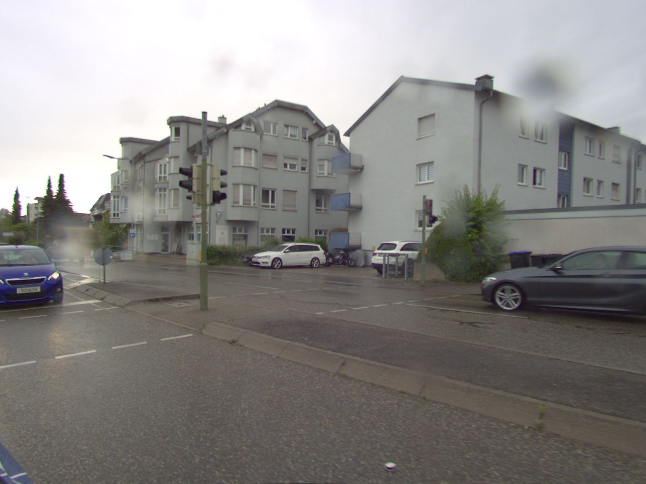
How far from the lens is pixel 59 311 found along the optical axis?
8678 mm

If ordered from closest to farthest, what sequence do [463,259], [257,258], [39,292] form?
1. [39,292]
2. [463,259]
3. [257,258]

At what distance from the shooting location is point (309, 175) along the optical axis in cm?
3584

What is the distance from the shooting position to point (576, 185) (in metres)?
26.4

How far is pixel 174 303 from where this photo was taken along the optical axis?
9.68 metres

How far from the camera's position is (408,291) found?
1349 cm

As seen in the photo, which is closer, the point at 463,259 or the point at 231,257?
the point at 463,259

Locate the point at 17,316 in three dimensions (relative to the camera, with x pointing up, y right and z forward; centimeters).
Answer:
(-153, -651, 830)

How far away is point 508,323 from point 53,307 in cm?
1501

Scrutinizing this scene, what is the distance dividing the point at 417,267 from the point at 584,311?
8018 mm

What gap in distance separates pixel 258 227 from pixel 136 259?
1240 cm

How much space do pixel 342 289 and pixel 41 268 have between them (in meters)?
8.59

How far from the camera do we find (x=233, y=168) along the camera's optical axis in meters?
31.1

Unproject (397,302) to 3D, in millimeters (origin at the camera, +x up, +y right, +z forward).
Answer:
(-1489, 1890, 10342)

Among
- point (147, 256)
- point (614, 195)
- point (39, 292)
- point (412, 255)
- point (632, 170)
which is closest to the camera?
point (39, 292)

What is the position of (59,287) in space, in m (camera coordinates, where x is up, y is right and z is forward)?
(-1.07, -6.34, 9.41)

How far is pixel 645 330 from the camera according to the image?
728 centimetres

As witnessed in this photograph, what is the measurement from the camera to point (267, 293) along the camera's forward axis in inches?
477

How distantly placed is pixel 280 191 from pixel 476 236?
21203mm

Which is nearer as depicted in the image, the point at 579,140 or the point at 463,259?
the point at 463,259

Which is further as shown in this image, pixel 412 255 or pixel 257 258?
pixel 257 258

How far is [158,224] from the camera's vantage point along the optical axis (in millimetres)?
38558

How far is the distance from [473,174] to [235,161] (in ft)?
59.2
